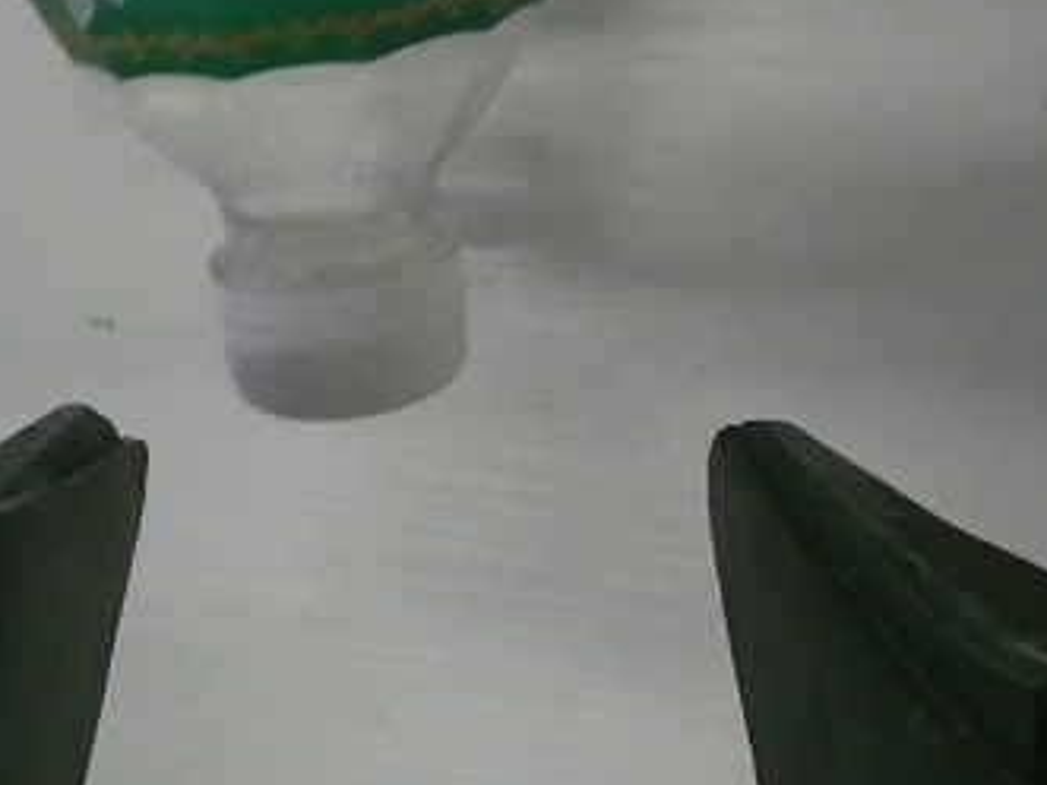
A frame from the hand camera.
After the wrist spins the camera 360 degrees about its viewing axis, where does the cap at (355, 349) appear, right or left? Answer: left
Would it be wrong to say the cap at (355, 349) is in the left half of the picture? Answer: no
